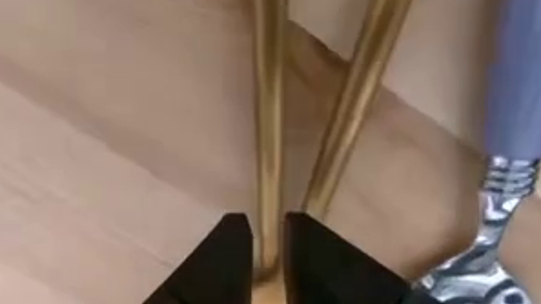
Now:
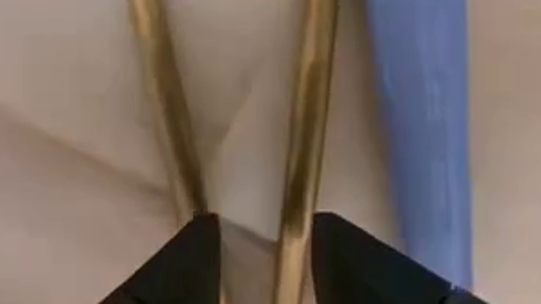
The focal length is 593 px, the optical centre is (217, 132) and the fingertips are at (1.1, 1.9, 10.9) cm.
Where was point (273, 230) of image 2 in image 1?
[347, 47]
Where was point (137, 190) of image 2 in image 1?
out of view
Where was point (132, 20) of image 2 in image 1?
out of view
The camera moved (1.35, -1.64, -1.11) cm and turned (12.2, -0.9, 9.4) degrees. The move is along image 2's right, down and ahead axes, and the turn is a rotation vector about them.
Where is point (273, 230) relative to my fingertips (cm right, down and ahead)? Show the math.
In image 1: (347, 47)
Lens distortion: small
Corrected for the turn = (347, 47) rotated by (-12.2, 0.9, -9.4) degrees = (350, 153)
Shift in x = 350 - 273 = 77 px
Pixels from centre = 350 - 217 = 133 px
Depth = (focal length * move right - pixels from centre * move ahead) / shift = (593 * 1.35 - 133 * (-1.11)) / 77 = (800.55 - (-147.63)) / 77 = 948.18 / 77 = 12.3 cm
Right of the camera = (x - centre x) * depth / focal length = (273 - 217) * 12.3 / 593 = 1.2 cm
Down from the camera = (y - centre y) * depth / focal length = (230 - 132) * 12.3 / 593 = 2.0 cm
From the fingertips = (right, down, depth) - fingertips = (1.2, 2.0, 12.3) - (1.1, 1.9, 10.9) = (0.1, 0.1, 1.4) cm
Between the fingers? maybe
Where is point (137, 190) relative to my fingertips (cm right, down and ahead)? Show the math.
In image 1: out of view, so can't triangulate
Depth by eye ≈ 12.0 cm
Right of the camera = (x - centre x) * depth / focal length = (137 - 217) * 12.0 / 593 = -1.6 cm
Down from the camera = (y - centre y) * depth / focal length = (190 - 132) * 12.0 / 593 = 1.2 cm
From the fingertips = (right, down, depth) - fingertips = (-1.6, 1.2, 12.0) - (1.1, 1.9, 10.9) = (-2.7, -0.7, 1.1) cm
Between the fingers? maybe
